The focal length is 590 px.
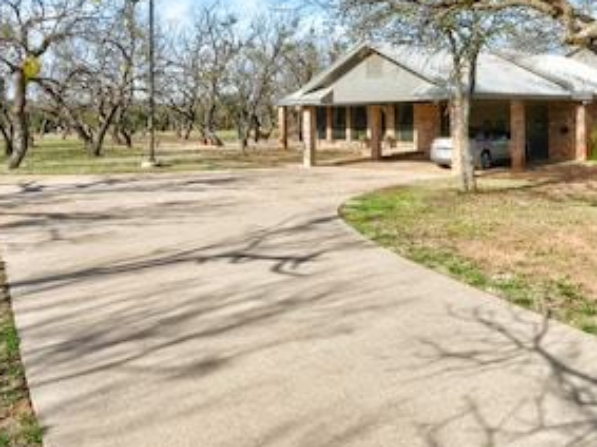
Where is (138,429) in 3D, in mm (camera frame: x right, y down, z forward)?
(-897, 1150, 3623)

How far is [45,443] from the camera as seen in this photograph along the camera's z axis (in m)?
3.49

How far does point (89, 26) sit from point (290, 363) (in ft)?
71.6

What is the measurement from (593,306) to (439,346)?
1892 mm

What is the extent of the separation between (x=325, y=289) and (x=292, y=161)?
713 inches

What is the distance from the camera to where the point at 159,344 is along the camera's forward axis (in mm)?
4891

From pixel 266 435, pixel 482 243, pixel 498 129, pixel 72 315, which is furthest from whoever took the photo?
pixel 498 129

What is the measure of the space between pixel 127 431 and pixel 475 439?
196 centimetres

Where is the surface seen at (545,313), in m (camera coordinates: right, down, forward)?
(2.29, 0.81, 5.37)

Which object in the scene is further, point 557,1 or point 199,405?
point 557,1

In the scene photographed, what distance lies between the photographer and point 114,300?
6049 mm

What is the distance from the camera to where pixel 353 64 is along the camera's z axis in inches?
860

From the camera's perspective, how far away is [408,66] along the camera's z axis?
18846mm

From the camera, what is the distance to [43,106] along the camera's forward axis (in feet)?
111

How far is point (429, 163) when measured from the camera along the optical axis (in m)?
21.6

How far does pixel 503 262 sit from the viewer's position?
723 cm

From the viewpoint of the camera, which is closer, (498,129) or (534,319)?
(534,319)

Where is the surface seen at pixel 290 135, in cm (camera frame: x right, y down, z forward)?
(-48, -629, 4106)

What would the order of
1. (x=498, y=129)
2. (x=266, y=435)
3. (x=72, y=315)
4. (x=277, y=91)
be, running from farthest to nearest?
(x=277, y=91), (x=498, y=129), (x=72, y=315), (x=266, y=435)

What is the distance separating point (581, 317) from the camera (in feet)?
17.2

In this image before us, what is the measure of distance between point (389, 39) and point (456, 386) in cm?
959

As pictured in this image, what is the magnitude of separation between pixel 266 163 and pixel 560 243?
15.9 meters

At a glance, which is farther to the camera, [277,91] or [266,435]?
[277,91]
